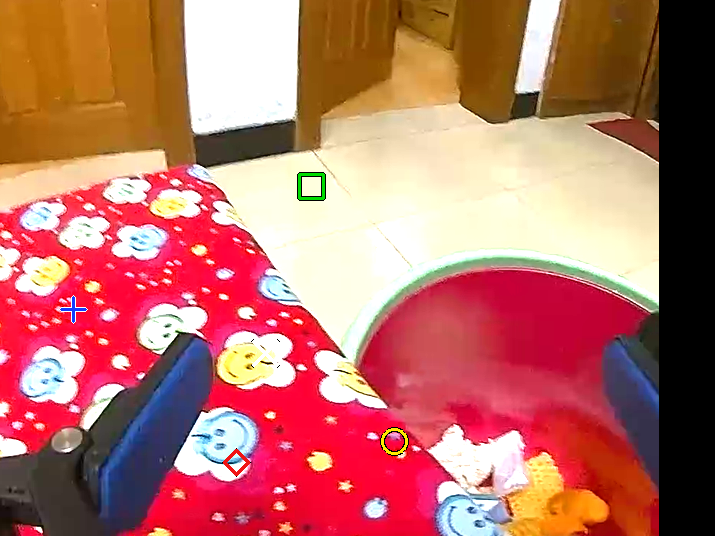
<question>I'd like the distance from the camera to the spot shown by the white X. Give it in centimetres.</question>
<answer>23.1</answer>
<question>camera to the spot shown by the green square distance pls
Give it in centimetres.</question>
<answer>144.5</answer>
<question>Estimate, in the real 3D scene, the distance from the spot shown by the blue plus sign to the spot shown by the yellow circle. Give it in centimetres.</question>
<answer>19.2</answer>
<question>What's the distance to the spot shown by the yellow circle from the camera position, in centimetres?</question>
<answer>19.3</answer>
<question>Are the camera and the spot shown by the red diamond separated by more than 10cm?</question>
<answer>Yes</answer>
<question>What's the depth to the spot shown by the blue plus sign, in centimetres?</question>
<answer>24.9</answer>
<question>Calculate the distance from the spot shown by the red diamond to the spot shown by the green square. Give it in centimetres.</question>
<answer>130.4</answer>
